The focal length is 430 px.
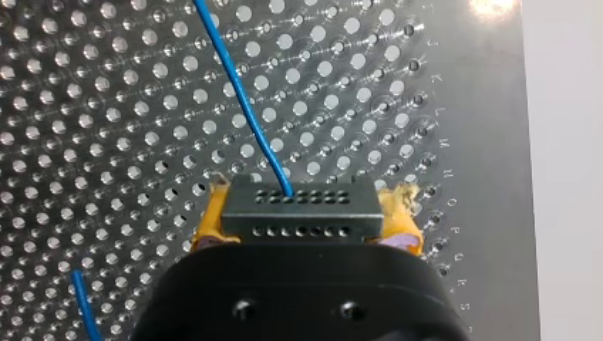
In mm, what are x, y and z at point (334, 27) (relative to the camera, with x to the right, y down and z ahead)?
(20, -98, 272)

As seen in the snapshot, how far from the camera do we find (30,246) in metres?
0.318

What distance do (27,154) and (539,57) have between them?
1.142ft

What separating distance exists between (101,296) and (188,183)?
11.9cm

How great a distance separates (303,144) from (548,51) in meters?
0.170

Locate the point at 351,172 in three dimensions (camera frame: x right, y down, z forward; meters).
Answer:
(0.034, -0.007, 0.296)

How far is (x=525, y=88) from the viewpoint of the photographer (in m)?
0.276

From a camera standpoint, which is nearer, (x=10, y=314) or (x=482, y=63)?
(x=482, y=63)

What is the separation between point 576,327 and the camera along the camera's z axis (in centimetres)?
34.0

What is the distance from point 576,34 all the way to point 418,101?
0.353 ft

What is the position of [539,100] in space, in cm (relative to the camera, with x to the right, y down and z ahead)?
(15.8, -5.5, 28.8)

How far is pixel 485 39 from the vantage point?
10.57 inches

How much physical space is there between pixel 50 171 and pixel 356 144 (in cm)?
21.1

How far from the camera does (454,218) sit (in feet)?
1.015

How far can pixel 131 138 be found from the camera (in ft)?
0.931

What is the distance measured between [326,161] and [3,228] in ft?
0.789

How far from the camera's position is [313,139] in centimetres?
28.6

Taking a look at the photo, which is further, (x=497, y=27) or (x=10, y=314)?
(x=10, y=314)

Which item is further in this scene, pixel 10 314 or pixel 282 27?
pixel 10 314

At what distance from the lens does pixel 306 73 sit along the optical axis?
272 millimetres

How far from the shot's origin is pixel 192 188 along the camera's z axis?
292mm
